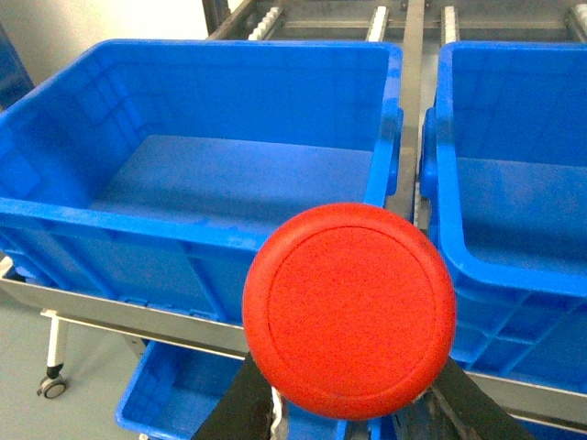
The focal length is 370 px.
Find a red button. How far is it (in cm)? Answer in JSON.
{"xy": [348, 311], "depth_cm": 6.0}
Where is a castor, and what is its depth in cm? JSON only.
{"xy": [51, 388], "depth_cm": 106.4}
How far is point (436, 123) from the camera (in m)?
0.327
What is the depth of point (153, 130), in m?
0.608
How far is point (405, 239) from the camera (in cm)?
6.1
